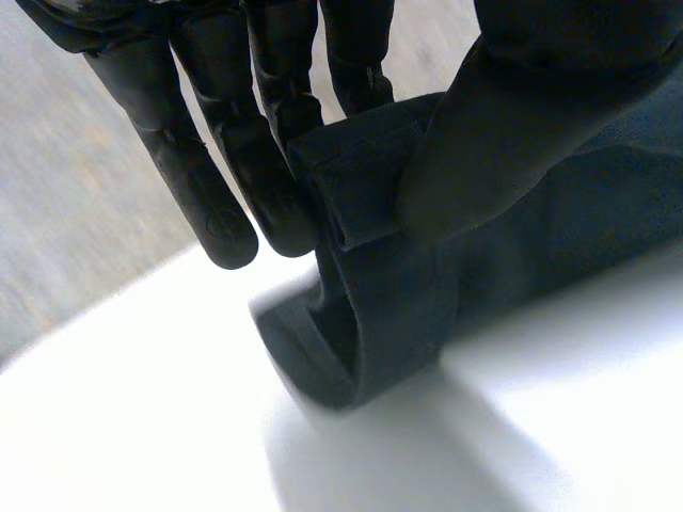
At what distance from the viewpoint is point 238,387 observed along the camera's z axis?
0.260 meters

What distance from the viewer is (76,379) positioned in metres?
0.390

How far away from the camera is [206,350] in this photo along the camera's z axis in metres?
0.322

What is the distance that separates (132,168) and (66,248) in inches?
5.50

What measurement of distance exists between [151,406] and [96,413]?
0.063m

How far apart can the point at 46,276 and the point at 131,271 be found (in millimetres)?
105

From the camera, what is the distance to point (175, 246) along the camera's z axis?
2.004ft

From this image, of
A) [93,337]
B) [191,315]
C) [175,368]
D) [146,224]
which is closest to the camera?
[175,368]

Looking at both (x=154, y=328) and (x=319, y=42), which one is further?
(x=319, y=42)

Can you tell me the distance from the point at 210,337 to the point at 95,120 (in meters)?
0.375

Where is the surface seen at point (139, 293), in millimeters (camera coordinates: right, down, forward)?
(-263, 44, 540)

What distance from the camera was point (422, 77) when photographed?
2.244ft

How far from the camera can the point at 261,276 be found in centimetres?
39.7

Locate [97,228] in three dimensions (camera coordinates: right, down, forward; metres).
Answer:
(-0.334, -0.042, 0.567)

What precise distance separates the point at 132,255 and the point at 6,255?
0.147 meters

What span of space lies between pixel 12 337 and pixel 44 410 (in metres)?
0.273

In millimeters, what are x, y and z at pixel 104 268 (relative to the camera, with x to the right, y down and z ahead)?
(-334, 12, 584)

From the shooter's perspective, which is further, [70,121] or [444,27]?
[444,27]

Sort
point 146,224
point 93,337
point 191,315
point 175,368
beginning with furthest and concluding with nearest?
point 146,224 > point 93,337 > point 191,315 > point 175,368

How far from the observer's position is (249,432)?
0.221m

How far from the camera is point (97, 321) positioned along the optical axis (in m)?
0.522

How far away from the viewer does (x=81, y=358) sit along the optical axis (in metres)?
0.432

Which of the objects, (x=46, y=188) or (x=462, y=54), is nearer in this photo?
(x=46, y=188)
